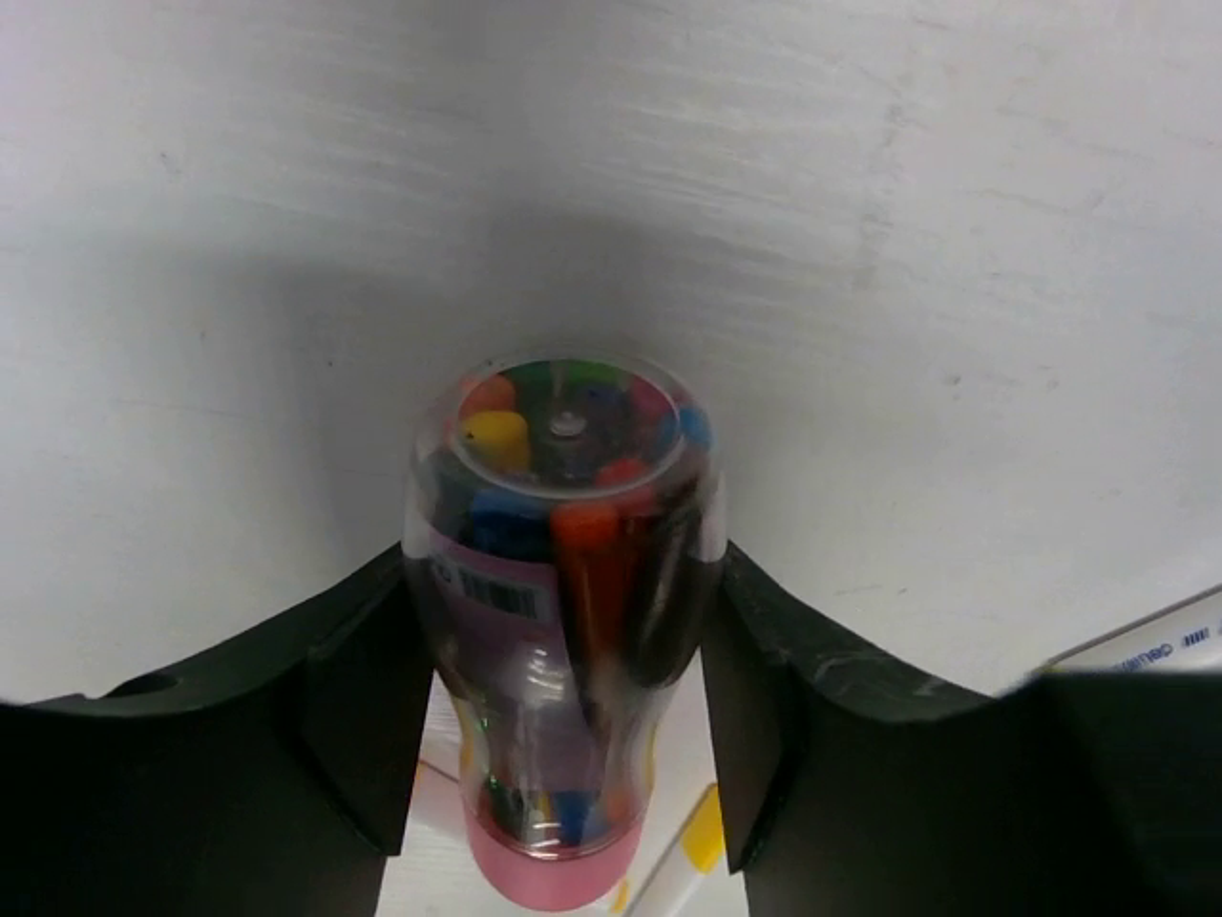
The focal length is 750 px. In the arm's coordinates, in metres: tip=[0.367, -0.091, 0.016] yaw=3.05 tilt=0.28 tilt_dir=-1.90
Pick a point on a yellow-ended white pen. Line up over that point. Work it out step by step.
Yellow-ended white pen: pixel (697, 849)
Spot straight below the gripper: (569, 550)
Offset right in the picture ~ 0.035 m
Offset up in the picture ~ -0.122 m
Picture right, in the arm's axes = (cos(yaw), sin(yaw)) = (cos(3.05), sin(3.05)) = (-0.996, 0.091)
Picture up, in the arm's axes = (-sin(yaw), cos(yaw)) = (-0.091, -0.996)
Move = offset right * picture right + offset up * picture up = 0.035 * (-0.996, 0.091) + (-0.122) * (-0.091, -0.996) = (-0.024, 0.125) m
Target = tip + move = (0.367, -0.091) + (-0.024, 0.125) = (0.343, 0.034) m
Distance to move = sqrt((-0.024)**2 + 0.125**2) = 0.127 m
Lined up before the move (within 0.02 m)? 0.127 >= 0.02, so no
